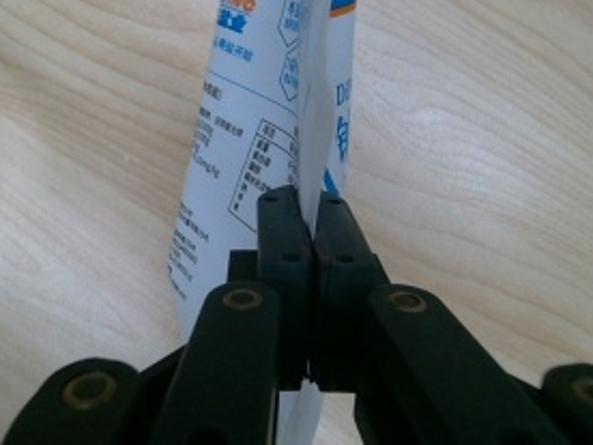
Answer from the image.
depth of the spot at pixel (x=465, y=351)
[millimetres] Depth: 64 millimetres.
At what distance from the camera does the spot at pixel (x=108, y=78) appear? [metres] Its depth is about 0.192 metres.
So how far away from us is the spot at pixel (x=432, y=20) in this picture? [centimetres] The camera is 21.2 centimetres from the spot at pixel (x=432, y=20).
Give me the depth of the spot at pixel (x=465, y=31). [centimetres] Looks like 21.5 centimetres.
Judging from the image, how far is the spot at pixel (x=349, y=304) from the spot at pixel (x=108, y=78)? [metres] About 0.161 metres apart.
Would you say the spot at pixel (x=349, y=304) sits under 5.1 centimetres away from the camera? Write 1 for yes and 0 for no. 0
